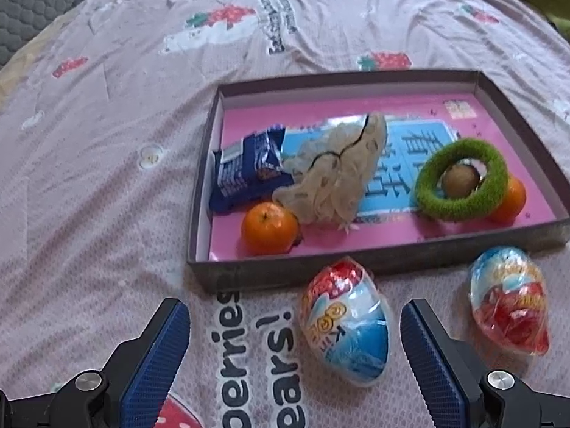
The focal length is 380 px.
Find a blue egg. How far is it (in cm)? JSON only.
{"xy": [346, 322], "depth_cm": 17.8}
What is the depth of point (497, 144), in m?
0.332
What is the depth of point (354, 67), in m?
0.448
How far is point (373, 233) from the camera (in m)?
0.274
